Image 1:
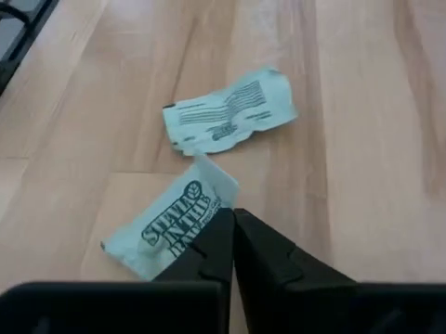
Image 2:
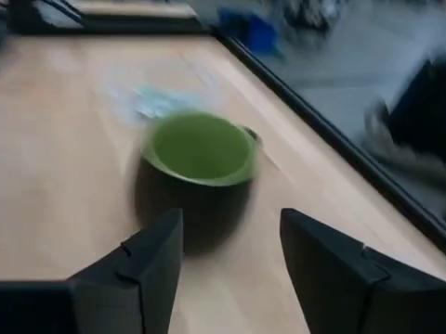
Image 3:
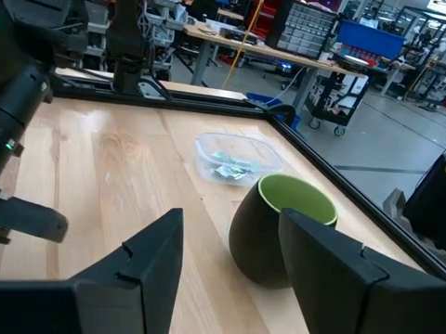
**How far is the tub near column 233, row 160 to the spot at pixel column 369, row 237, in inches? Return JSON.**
{"value_in": 9.7}

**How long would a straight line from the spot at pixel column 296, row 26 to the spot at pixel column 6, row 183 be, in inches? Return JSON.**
{"value_in": 100.7}

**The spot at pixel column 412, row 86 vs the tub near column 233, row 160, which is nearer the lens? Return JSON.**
{"value": "tub near column 233, row 160"}

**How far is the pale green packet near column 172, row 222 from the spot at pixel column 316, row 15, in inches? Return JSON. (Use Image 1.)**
{"value_in": 5.5}

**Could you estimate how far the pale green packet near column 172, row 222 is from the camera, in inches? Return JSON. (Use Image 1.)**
{"value_in": 4.5}

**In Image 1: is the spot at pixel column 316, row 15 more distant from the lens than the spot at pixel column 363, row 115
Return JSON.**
{"value": true}

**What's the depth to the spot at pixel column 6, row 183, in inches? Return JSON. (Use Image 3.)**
{"value_in": 13.3}

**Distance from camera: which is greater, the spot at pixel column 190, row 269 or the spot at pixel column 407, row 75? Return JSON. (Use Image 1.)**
{"value": "spot at pixel column 407, row 75"}

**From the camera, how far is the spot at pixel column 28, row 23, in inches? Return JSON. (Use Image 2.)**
{"value_in": 18.2}

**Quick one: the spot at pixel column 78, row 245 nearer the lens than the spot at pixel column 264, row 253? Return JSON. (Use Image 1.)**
{"value": false}

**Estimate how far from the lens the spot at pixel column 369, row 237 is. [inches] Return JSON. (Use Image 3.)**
{"value_in": 19.1}

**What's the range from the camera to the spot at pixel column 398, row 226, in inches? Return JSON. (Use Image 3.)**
{"value_in": 20.0}

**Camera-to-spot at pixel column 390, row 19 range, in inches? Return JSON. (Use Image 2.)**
{"value_in": 182.6}

